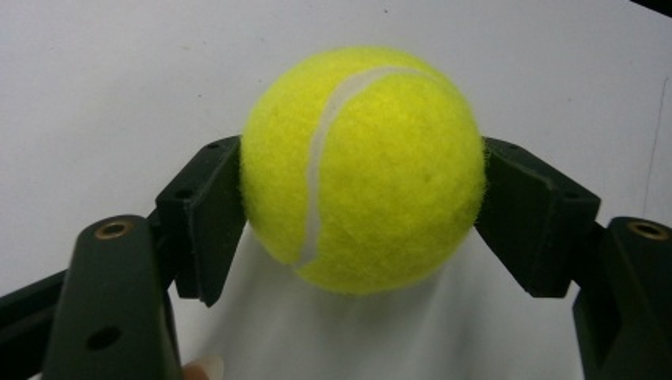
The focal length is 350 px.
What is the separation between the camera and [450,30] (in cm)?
18.7

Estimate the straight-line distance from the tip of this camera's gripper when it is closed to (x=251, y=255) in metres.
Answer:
0.045

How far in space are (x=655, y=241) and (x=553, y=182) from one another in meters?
0.020

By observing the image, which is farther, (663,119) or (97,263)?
(663,119)

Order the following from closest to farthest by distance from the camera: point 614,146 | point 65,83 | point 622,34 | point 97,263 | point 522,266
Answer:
point 97,263, point 522,266, point 65,83, point 614,146, point 622,34

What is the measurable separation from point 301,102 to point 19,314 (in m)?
0.067

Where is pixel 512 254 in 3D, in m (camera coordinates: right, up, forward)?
(0.045, -0.016, 0.088)

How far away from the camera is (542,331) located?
0.120 m

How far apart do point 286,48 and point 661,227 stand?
0.153m

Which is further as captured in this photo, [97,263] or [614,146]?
[614,146]

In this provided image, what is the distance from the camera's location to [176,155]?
0.132 meters

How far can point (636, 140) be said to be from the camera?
0.547 ft

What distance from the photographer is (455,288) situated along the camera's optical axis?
4.83 inches

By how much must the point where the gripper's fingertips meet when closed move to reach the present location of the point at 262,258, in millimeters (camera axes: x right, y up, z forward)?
(-30, -28, 11)

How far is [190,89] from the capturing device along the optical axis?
0.148 metres

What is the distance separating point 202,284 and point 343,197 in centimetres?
3.8

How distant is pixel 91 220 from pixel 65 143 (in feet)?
0.117

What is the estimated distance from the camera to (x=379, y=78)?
0.230 feet

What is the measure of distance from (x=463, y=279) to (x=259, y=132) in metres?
0.091

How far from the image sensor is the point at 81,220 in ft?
0.383

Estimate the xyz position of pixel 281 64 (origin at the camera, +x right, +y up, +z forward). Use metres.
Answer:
(-0.025, 0.059, 0.161)

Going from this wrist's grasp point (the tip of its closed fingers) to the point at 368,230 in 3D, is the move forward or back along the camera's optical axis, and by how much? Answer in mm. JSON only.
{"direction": "back", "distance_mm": 36}

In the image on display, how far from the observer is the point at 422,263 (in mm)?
73

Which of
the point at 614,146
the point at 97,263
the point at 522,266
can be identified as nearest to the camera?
the point at 97,263

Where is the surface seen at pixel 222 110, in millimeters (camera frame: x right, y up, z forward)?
(-48, 34, 145)

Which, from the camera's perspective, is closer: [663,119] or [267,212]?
[267,212]

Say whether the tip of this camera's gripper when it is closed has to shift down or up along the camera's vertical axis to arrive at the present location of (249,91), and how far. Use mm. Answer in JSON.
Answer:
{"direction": "up", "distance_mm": 39}
